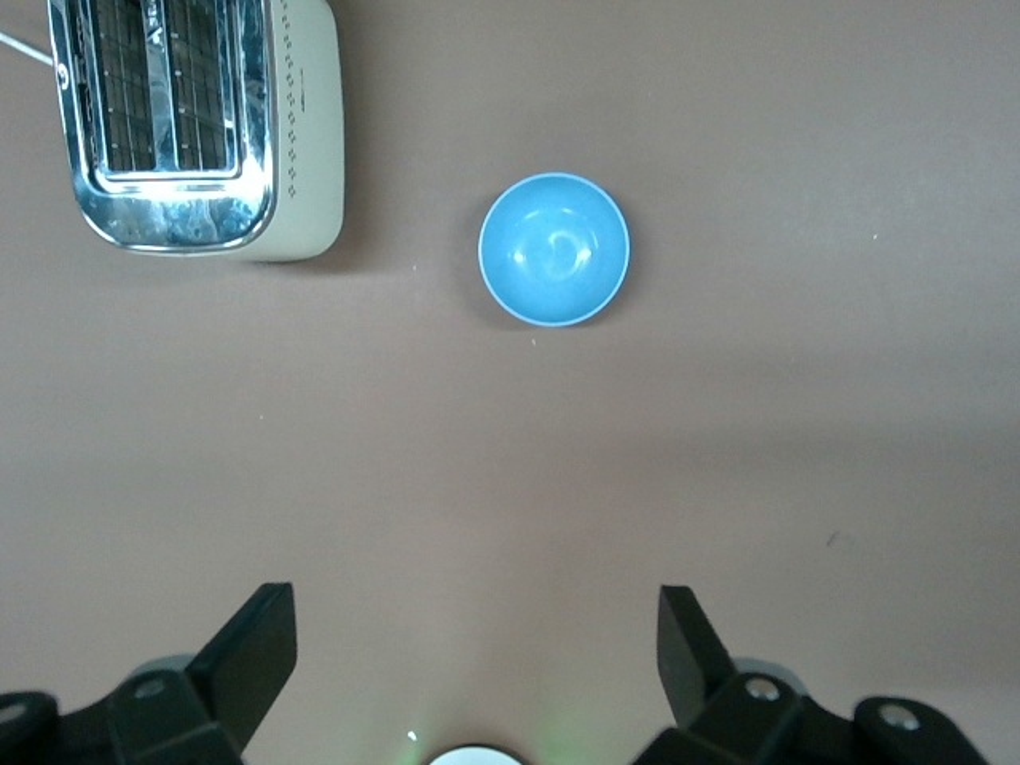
[request] How far away from the viewer does the blue bowl sit (m)? Round it.
[reply] About 0.58 m.
[request] I'm wondering whether the blue bowl is less wide than 0.3 m.
[reply] Yes.
